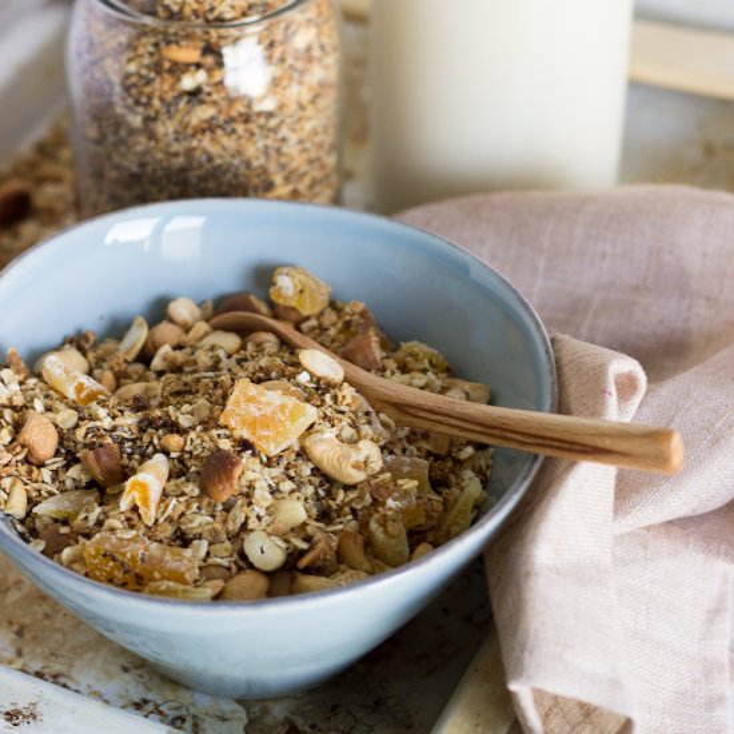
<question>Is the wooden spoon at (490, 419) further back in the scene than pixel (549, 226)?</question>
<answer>No</answer>
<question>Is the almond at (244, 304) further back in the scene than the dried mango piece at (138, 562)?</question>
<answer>Yes</answer>
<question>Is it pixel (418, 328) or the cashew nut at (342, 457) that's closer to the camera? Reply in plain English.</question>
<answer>Looking at pixel (418, 328) and the cashew nut at (342, 457), the camera sits closer to the cashew nut at (342, 457).</answer>
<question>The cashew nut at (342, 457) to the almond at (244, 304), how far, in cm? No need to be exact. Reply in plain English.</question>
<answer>A string stretched from the cashew nut at (342, 457) to the almond at (244, 304) would measure 9 centimetres.</answer>
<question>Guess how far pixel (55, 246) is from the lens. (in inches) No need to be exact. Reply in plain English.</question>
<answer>The z-distance from the camera to pixel (55, 246) is 23 inches.</answer>
